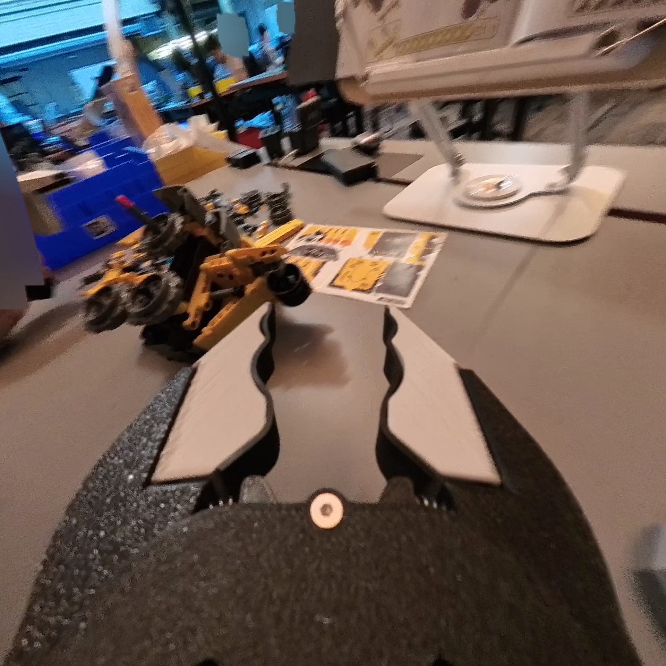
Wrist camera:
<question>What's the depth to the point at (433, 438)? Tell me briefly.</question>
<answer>Around 2.7 inches.</answer>
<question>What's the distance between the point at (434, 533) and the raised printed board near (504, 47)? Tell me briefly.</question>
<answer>roughly 11.8 inches</answer>
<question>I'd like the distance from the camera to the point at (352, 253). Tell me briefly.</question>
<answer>Maybe 13.0 inches.</answer>
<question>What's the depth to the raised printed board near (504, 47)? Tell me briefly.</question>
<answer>It's about 7.8 inches away.</answer>
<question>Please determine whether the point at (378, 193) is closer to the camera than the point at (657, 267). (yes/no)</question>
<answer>No.</answer>
